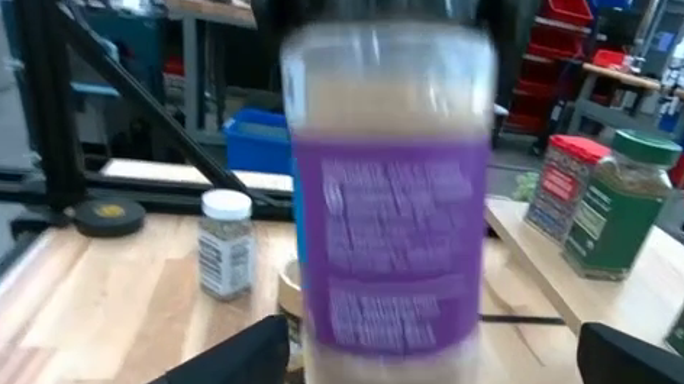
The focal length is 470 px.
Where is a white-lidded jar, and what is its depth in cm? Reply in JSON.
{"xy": [387, 80], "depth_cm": 8.9}
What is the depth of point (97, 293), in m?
0.474
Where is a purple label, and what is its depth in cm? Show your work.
Pixel: (394, 192)
Opposite edges: (389, 357), (391, 141)
Span in the image = √((391 - 389)² + (357 - 141)²) = 216 px
Actual span ≈ 4.6 cm
Distance from the camera = focal length · actual span / span in the image = 470 · 4.6 / 216 = 10.0 cm
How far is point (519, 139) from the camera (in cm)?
478.2
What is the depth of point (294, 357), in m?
0.376
